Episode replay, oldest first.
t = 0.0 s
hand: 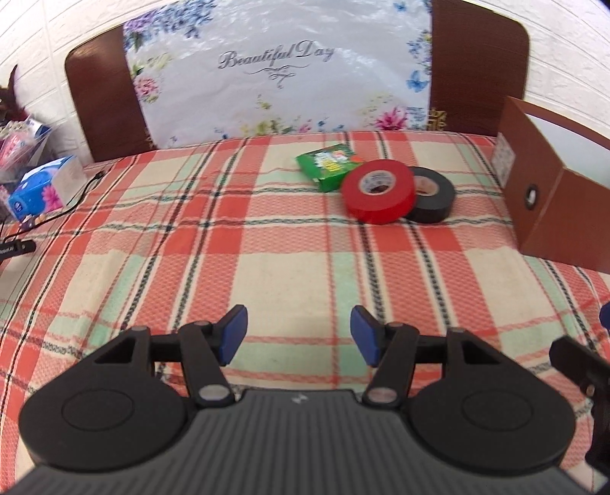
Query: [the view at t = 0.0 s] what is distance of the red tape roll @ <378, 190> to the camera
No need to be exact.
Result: 25 cm
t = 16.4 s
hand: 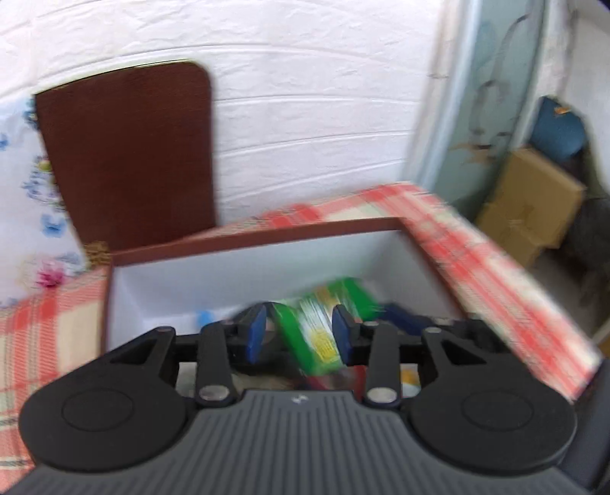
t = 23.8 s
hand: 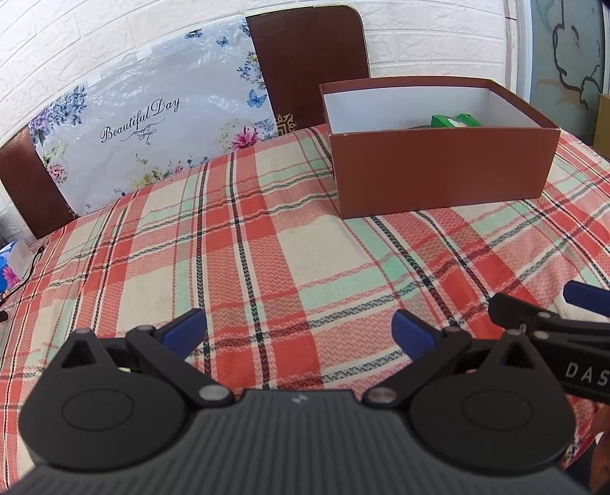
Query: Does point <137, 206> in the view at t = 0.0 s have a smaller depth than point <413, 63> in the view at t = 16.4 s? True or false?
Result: true
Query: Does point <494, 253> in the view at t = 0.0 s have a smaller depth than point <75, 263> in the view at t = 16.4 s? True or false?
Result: true
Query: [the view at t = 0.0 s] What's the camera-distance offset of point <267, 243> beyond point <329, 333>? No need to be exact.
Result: 7 cm
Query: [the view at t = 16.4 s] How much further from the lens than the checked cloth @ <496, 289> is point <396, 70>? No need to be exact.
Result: 9 cm
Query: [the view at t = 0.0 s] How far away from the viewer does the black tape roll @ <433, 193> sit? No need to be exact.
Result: 26 cm
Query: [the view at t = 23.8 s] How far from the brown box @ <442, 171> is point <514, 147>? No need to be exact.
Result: 9 cm
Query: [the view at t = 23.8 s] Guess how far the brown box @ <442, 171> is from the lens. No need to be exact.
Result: 25 cm
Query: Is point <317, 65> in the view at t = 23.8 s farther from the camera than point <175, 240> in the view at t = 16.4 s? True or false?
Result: true
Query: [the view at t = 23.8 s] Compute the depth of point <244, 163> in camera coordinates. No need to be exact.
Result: 44 cm
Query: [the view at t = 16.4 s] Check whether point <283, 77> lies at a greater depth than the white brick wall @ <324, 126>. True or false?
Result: false
